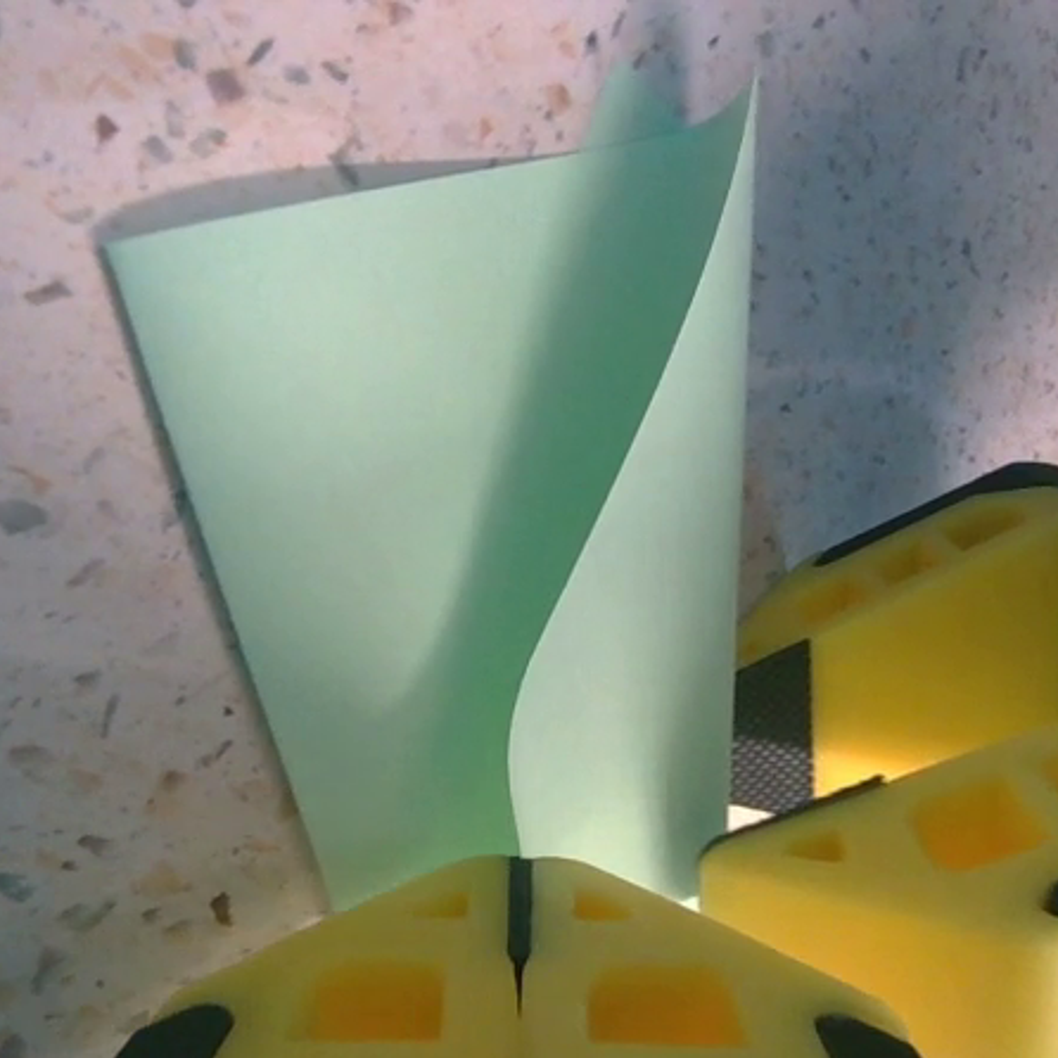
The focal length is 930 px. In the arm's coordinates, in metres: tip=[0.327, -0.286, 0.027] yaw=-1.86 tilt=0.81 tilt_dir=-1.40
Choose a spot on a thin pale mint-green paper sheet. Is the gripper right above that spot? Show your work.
Thin pale mint-green paper sheet: at (449, 397)
Going straight down, the gripper lands at: (430, 857)
Gap right in the image ≈ 0.004 m
Gap up in the image ≈ 0.051 m
Image right, in the arm's axes = (cos(yaw), sin(yaw)) = (cos(-1.86), sin(-1.86)) = (-0.285, -0.958)
Image up, in the arm's axes = (-sin(yaw), cos(yaw)) = (0.958, -0.285)
Move = gap right × image right + gap up × image up = 0.004 × (-0.285, -0.958) + 0.051 × (0.958, -0.285) = (0.048, -0.018) m
Target = tip + move = (0.327, -0.286) + (0.048, -0.018) = (0.375, -0.304) m
Length of the move = √(0.048² + (-0.018)²) = 0.051 m
Lined up (within 0.02 m)? 0.051 ≥ 0.02, so no
